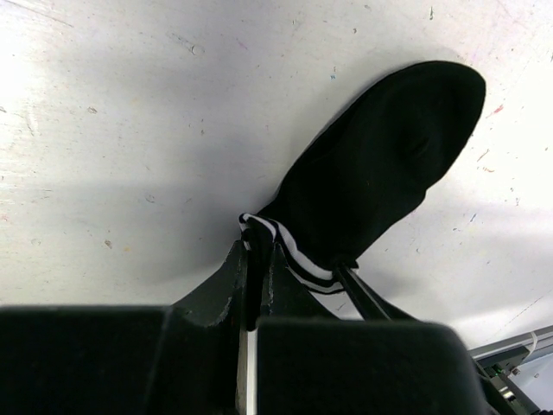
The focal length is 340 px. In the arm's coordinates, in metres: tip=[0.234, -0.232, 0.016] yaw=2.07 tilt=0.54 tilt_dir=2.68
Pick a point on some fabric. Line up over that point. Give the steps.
Fabric: at (371, 168)
Going straight down, the gripper lands at: (252, 236)
Offset right in the picture ~ 0.057 m
Offset up in the picture ~ 0.027 m
Picture right, in the arm's axes = (cos(yaw), sin(yaw)) = (cos(2.07), sin(2.07)) = (-0.479, 0.878)
Picture up, in the arm's axes = (-sin(yaw), cos(yaw)) = (-0.878, -0.479)
Move = offset right * picture right + offset up * picture up = 0.057 * (-0.479, 0.878) + 0.027 * (-0.878, -0.479) = (-0.051, 0.037) m
Target = tip + move = (0.234, -0.232) + (-0.051, 0.037) = (0.183, -0.195) m
Distance to move = sqrt((-0.051)**2 + 0.037**2) = 0.063 m
Lined up to begin with (within 0.02 m)? 0.063 >= 0.02, so no
